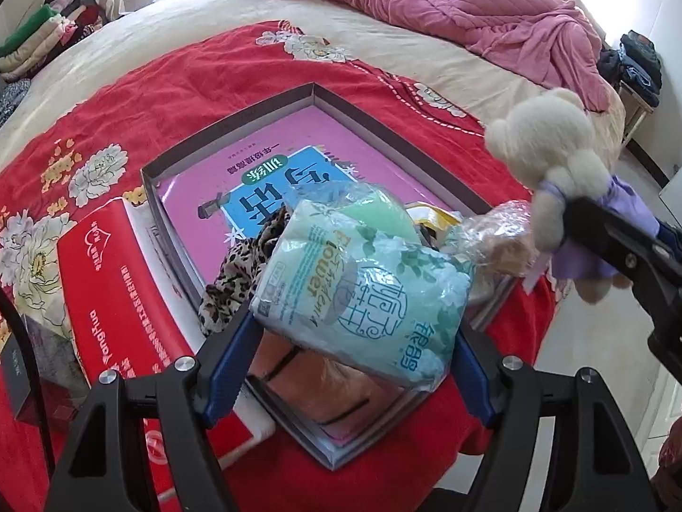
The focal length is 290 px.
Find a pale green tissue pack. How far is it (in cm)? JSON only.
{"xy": [372, 299], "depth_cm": 9.3}
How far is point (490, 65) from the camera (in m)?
0.48
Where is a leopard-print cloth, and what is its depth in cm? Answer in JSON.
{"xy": [243, 265], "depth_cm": 15.5}
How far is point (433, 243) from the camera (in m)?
0.19
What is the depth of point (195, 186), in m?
0.26
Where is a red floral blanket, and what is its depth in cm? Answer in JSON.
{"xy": [228, 66], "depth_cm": 36.7}
